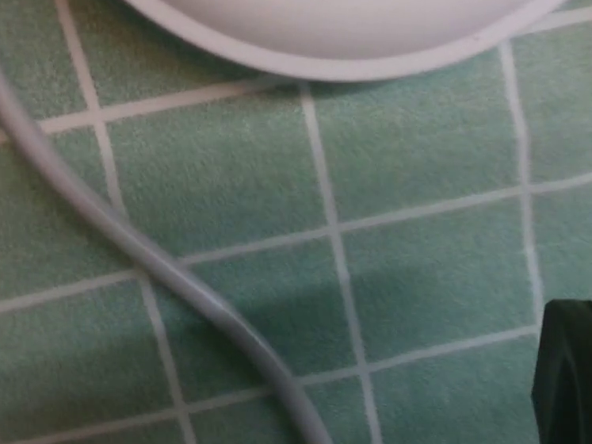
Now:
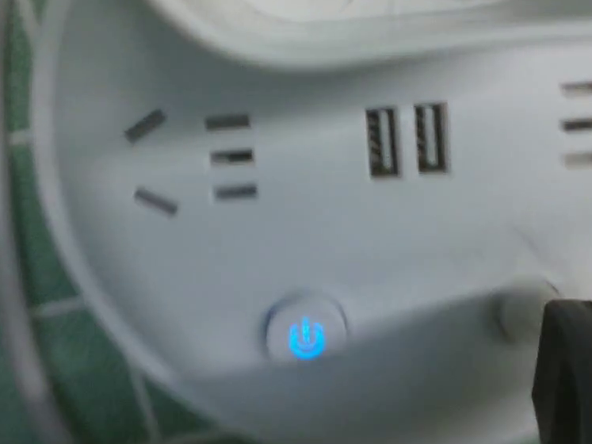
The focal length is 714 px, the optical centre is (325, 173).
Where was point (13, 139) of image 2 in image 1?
out of view
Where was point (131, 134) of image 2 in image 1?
out of view
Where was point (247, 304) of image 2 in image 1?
out of view
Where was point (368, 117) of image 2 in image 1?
out of view
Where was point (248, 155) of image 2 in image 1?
out of view
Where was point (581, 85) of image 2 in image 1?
out of view
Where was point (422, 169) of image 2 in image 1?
out of view
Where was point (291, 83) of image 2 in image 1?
out of view
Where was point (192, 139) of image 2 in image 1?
out of view
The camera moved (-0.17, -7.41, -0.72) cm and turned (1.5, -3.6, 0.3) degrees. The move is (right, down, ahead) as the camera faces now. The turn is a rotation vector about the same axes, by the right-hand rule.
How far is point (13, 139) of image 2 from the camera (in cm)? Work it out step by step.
Match in image 1: out of view, so can't triangulate
Estimated depth ≈ 15.3 cm
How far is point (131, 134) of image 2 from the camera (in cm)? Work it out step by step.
Match in image 1: out of view, so can't triangulate
Estimated depth ≈ 12.5 cm
